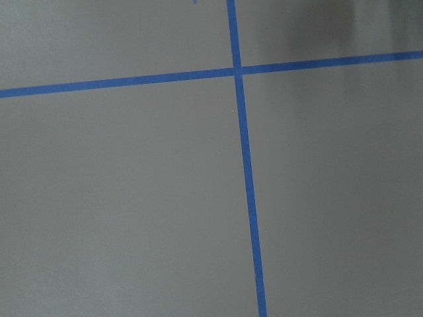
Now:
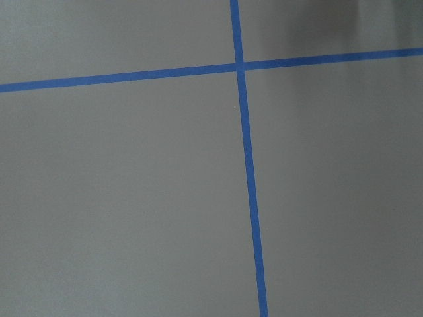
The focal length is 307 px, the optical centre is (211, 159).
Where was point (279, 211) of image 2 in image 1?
[278, 214]
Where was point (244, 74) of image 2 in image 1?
[242, 79]
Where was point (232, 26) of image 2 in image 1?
[229, 30]
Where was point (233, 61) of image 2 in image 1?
[231, 66]
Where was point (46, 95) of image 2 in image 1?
[46, 100]
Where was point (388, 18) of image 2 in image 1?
[384, 22]
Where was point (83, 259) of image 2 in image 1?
[83, 263]
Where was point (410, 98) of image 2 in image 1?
[407, 101]
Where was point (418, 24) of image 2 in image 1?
[413, 28]
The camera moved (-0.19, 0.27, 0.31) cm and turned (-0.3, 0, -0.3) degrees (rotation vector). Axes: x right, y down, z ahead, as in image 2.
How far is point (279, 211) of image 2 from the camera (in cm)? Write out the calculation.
In image 1: (278, 214)
Lens distortion: small
Corrected for the turn = (278, 214) rotated by (0.3, 0, 0.3) degrees = (278, 213)
Parallax in y = 213 - 211 = 2 px, too small to triangulate
Depth by eye ≈ 38.4 cm
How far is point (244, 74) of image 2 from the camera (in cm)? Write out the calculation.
In image 1: (242, 79)
Lens distortion: small
Corrected for the turn = (242, 79) rotated by (0.3, 0, 0.3) degrees = (242, 77)
Parallax in y = 77 - 74 = 3 px, too small to triangulate
Depth by eye ≈ 38.0 cm
